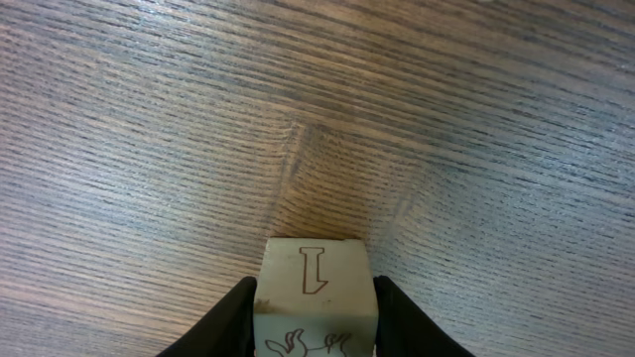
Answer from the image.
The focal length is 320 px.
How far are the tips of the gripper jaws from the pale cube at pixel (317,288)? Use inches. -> 0.5 inches
